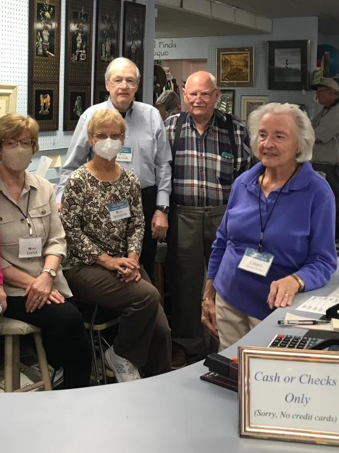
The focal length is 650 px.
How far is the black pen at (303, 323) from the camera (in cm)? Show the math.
Edges: (277, 323), (330, 322)
Real size across the view ≈ 18.4 cm
Size in pixels = sqrt((330 - 277)^2 + (323 - 322)^2) = 53 px
Distance = focal length * real size / size in pixels = 650 * 18.4 / 53 = 225.7 cm
